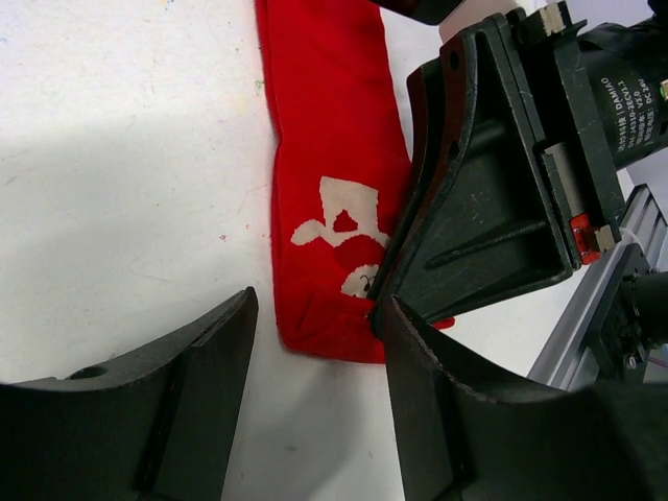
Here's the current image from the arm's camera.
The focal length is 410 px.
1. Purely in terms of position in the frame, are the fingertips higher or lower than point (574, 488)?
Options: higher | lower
higher
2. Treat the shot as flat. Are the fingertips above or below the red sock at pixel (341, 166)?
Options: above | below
below
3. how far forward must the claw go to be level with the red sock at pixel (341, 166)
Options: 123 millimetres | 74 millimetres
74 millimetres
